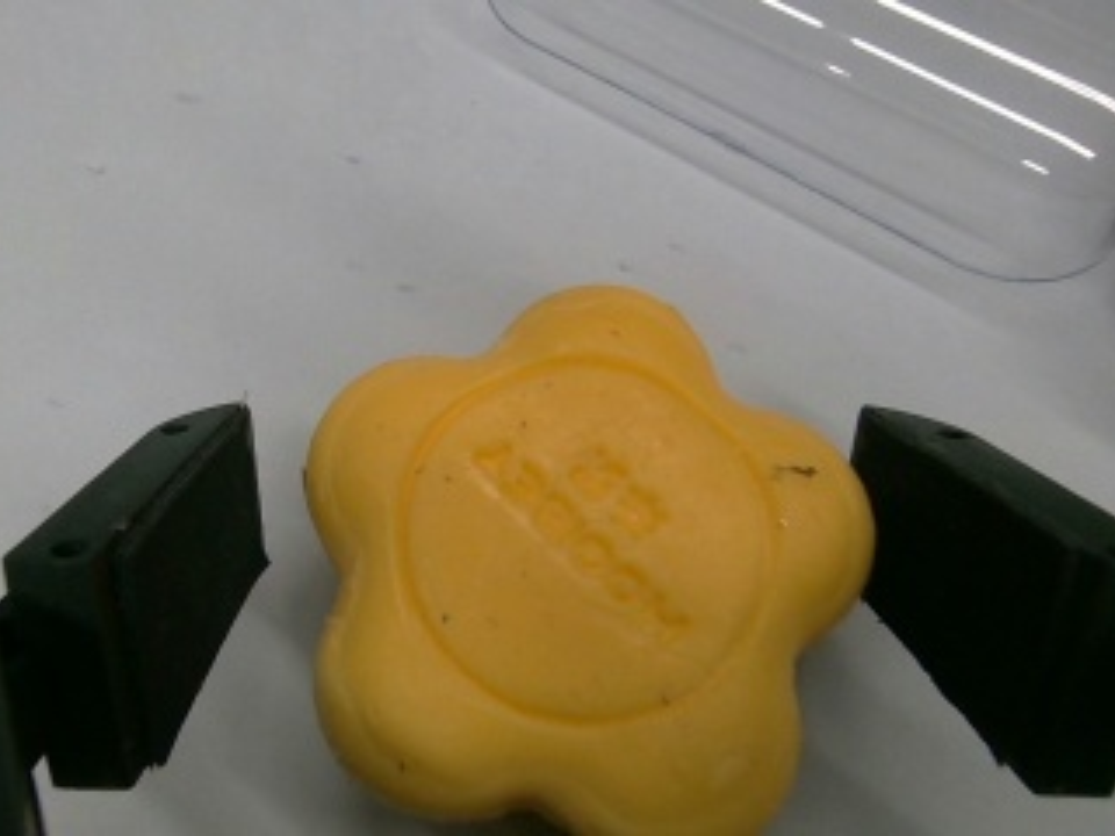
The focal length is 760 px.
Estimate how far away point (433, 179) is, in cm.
13.8
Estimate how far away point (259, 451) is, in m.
0.12
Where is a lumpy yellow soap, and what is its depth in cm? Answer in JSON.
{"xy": [594, 527], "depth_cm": 7.6}
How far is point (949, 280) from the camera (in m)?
0.13
